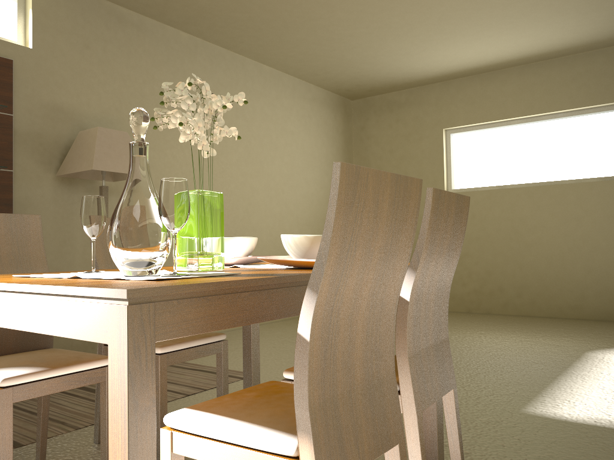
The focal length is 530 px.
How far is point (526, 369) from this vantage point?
3.62 meters

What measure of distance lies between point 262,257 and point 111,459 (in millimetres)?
839

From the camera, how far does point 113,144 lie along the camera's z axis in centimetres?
398

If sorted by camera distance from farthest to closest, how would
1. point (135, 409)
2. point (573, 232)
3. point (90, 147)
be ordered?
1. point (573, 232)
2. point (90, 147)
3. point (135, 409)

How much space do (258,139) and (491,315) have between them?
3.48 meters

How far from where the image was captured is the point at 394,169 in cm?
733

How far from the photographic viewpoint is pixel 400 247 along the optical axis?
1229mm

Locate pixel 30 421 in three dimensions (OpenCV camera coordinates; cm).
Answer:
(-140, 97, 268)

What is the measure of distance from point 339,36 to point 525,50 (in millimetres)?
2131

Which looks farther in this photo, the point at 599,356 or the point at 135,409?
the point at 599,356

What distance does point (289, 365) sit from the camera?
12.7 feet

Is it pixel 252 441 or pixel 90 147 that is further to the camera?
pixel 90 147

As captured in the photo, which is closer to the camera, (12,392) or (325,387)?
(325,387)

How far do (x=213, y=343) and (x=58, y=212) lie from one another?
2.39m

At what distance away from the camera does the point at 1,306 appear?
3.98ft

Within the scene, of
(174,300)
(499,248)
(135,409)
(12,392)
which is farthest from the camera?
(499,248)

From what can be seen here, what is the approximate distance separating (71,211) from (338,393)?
3686 millimetres

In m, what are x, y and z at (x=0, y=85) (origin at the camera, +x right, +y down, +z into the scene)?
(-2.17, -1.03, 3.77)

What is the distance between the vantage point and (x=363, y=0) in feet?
15.1

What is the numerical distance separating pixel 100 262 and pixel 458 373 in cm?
240

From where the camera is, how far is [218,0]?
15.0ft

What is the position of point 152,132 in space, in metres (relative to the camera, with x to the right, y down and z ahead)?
(-1.42, -0.90, 4.86)

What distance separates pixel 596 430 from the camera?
2419mm
